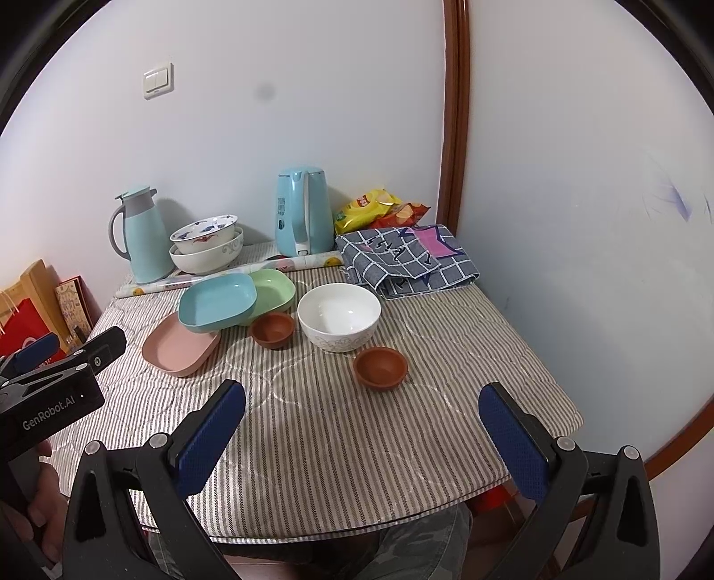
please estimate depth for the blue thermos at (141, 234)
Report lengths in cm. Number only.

48

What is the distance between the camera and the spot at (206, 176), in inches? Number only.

23

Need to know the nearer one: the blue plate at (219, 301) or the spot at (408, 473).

spot at (408, 473)

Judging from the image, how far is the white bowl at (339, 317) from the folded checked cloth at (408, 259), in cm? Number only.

21

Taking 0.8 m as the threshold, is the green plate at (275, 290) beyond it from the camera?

No.

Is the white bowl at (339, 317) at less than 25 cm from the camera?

No.

